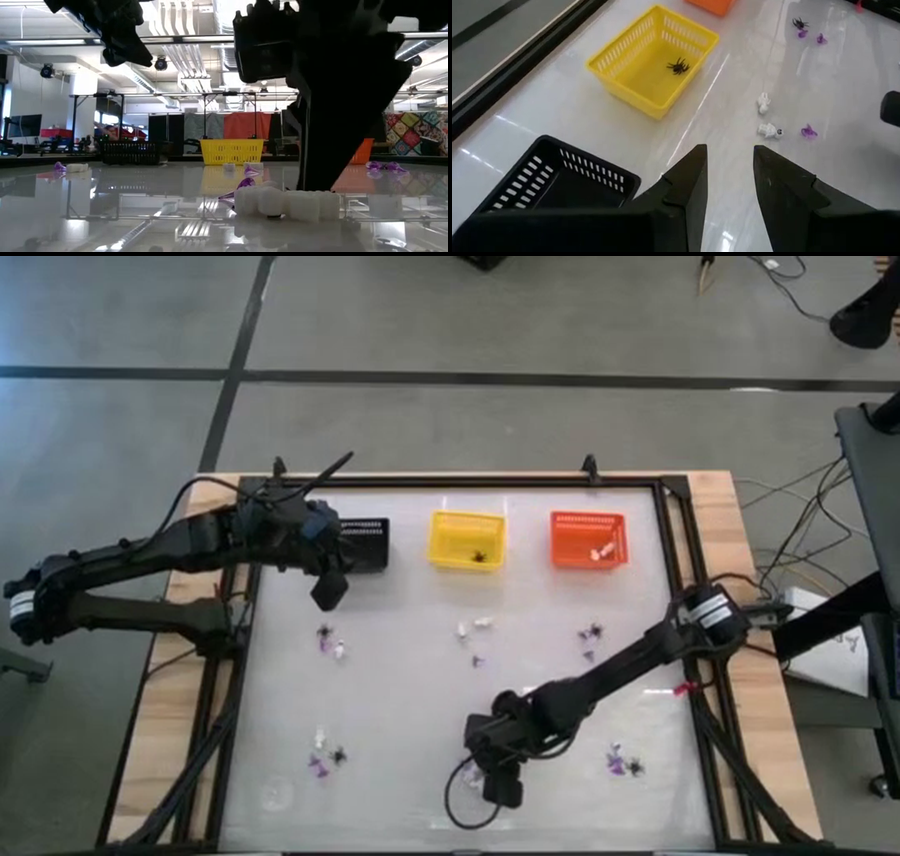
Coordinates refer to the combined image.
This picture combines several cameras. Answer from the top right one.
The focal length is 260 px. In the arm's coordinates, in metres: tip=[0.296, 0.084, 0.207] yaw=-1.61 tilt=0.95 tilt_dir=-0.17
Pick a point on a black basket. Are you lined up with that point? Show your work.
Black basket: at (564, 179)
Spot straight below the gripper: (684, 232)
Gap right in the picture ≈ -0.136 m
Gap up in the picture ≈ 0.049 m
Picture right, in the arm's axes = (cos(yaw), sin(yaw)) = (cos(-1.61), sin(-1.61)) = (-0.039, -0.999)
Picture up, in the arm's axes = (-sin(yaw), cos(yaw)) = (0.999, -0.039)
Move = gap right × picture right + gap up × picture up = -0.136 × (-0.039, -0.999) + 0.049 × (0.999, -0.039) = (0.054, 0.134) m
Target = tip + move = (0.296, 0.084) + (0.054, 0.134) = (0.350, 0.218) m
Length of the move = √(0.054² + 0.134²) = 0.144 m
Lined up (within 0.02 m)? 0.144 ≥ 0.02, so no
